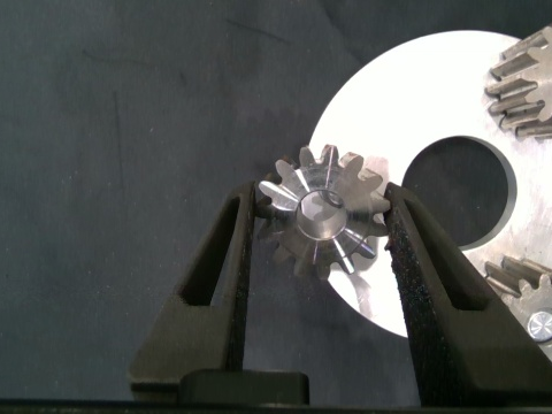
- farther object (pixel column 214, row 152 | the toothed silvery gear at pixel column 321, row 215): pixel column 214, row 152
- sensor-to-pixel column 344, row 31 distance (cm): 16.3
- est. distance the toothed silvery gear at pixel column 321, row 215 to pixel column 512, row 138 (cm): 10.1
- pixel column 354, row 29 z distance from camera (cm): 16.2
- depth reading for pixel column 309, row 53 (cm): 16.5
